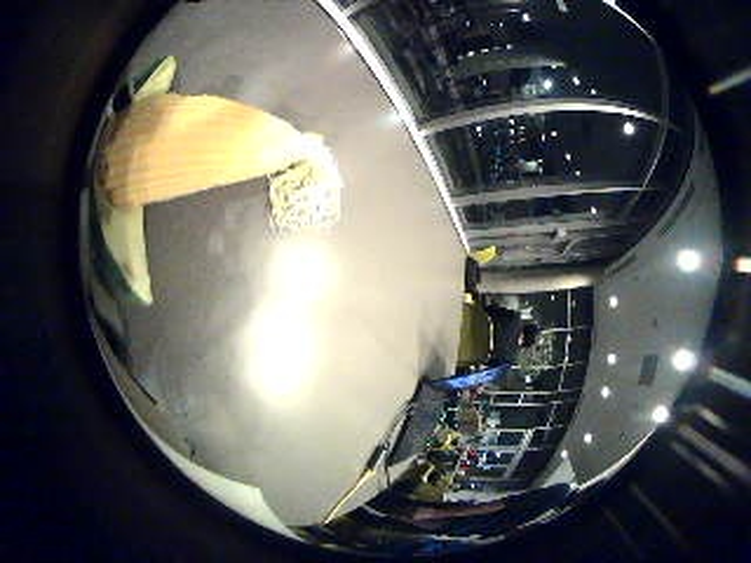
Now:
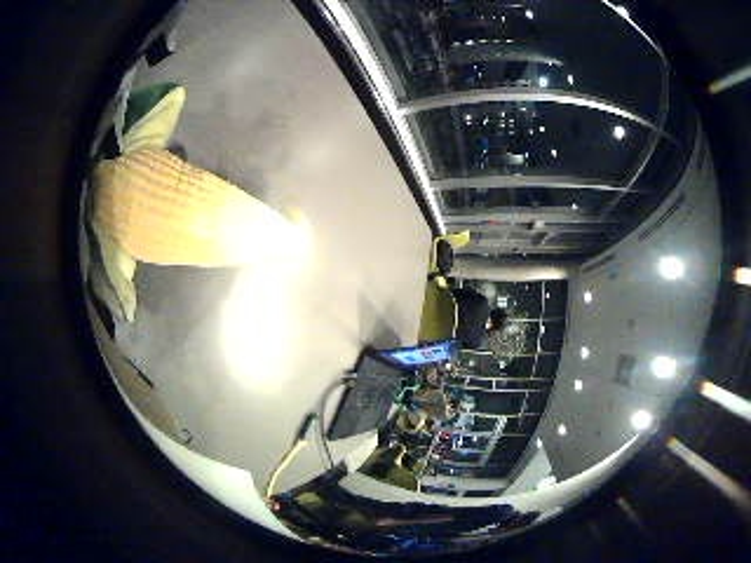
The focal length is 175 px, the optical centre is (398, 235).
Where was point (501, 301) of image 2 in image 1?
[524, 313]
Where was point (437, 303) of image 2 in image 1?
[471, 322]
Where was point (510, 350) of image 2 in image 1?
[538, 363]
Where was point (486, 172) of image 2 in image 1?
[504, 184]
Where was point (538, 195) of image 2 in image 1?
[557, 203]
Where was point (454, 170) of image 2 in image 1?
[472, 185]
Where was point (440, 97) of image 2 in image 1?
[454, 116]
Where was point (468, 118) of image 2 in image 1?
[480, 130]
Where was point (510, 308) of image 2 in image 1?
[536, 320]
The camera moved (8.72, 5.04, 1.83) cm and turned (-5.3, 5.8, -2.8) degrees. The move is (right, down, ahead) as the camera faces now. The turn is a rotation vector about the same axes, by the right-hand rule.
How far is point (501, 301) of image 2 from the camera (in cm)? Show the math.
In image 1: (524, 313)
Lens distortion: too large to triangulate
Depth ~ 498.8 cm
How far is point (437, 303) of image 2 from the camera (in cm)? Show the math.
In image 1: (471, 322)
Lens distortion: too large to triangulate
Depth ~ 103.5 cm
